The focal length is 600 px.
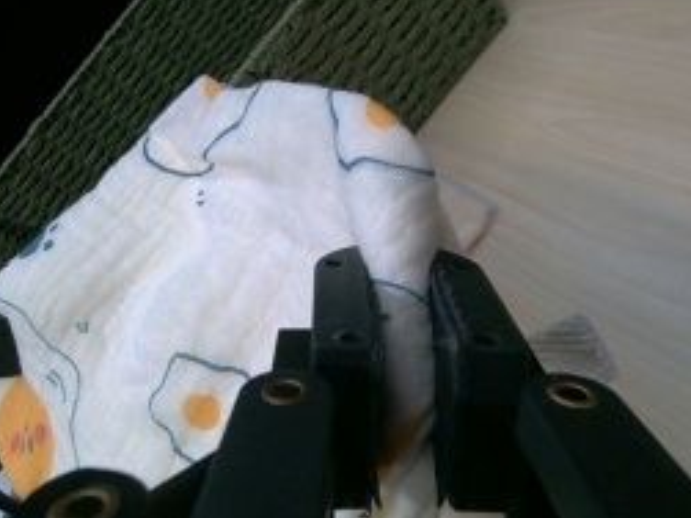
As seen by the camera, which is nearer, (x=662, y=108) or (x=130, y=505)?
(x=130, y=505)

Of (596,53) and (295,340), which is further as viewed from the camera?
(596,53)

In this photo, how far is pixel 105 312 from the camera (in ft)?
0.544

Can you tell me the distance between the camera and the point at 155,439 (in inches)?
5.32

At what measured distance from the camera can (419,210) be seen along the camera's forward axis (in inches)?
4.56

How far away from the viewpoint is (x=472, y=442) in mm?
79

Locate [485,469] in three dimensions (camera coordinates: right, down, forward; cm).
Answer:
(1.9, 2.8, 8.0)

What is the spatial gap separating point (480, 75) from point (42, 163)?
0.373m

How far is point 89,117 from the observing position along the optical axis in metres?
0.515

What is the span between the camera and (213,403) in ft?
0.421

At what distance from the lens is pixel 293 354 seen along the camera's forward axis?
8.7 cm

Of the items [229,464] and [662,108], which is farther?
[662,108]

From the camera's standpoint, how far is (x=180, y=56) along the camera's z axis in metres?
0.536

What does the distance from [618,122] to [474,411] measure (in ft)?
0.912

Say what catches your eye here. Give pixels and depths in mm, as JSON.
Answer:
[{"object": "cloth", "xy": [218, 279], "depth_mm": 144}]

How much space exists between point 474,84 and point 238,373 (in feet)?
1.024

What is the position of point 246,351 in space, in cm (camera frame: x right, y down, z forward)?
(-2.1, 2.0, 12.7)

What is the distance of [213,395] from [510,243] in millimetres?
222
